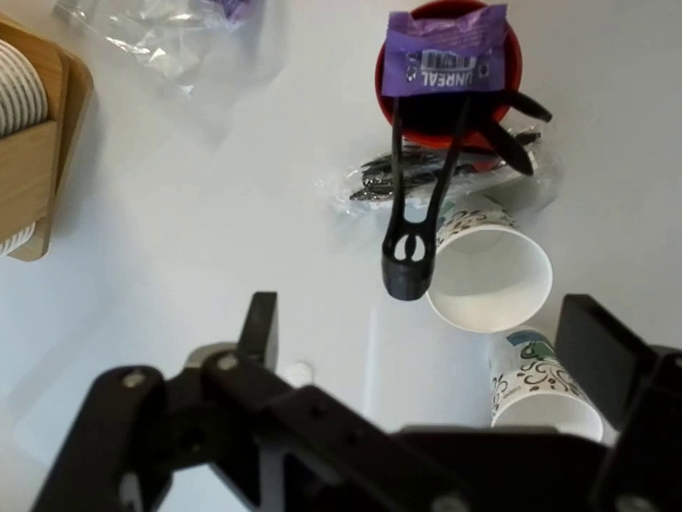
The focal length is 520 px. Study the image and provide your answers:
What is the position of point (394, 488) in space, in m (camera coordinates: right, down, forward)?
(0.007, 0.032, 0.072)

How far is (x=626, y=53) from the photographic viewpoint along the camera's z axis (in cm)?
40.5

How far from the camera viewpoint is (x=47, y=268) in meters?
0.556

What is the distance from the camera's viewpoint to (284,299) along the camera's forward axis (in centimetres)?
54.0

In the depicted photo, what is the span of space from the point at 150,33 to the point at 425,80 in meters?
0.250

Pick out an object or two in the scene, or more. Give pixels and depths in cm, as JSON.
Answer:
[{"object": "purple packet", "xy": [446, 53], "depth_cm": 30.8}]

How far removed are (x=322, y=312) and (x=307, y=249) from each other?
75 millimetres

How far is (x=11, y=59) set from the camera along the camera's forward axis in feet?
1.313

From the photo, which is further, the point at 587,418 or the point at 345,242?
the point at 345,242

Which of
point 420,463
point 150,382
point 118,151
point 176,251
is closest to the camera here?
point 420,463

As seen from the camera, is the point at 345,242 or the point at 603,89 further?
the point at 345,242

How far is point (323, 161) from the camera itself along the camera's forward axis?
466 mm

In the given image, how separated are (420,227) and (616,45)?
266 millimetres

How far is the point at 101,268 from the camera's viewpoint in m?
0.548

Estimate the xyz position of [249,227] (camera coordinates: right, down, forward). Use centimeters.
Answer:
(-8.9, -2.7, 50.5)

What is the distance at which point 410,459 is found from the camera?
78mm

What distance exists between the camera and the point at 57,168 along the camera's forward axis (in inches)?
18.83

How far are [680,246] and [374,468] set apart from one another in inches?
19.29
